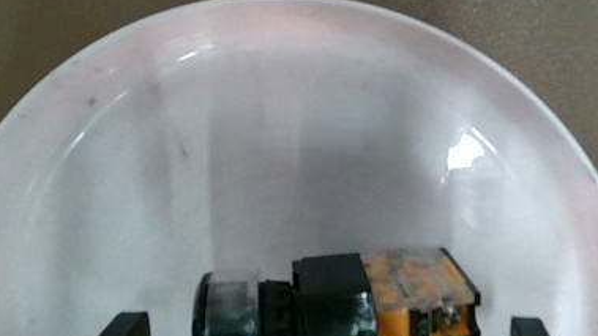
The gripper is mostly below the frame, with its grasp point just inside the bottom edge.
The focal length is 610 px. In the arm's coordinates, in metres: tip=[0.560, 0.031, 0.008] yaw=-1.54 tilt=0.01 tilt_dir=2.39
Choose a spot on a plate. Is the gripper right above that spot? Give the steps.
Plate: at (254, 131)
Where the gripper would land: (336, 331)
Error right in the picture ≈ -0.021 m
Error up in the picture ≈ 0.054 m
Picture right, in the arm's axes = (cos(yaw), sin(yaw)) = (cos(-1.54), sin(-1.54)) = (0.031, -1.000)
Picture up, in the arm's axes = (-sin(yaw), cos(yaw)) = (1.000, 0.031)
Move = error right × picture right + error up × picture up = -0.021 × (0.031, -1.000) + 0.054 × (1.000, 0.031) = (0.053, 0.023) m
New position = tip + move = (0.560, 0.031) + (0.053, 0.023) = (0.613, 0.054) m
Length of the move = √(0.053² + 0.023²) = 0.058 m
Lined up (within 0.02 m)? 0.058 ≥ 0.02, so no
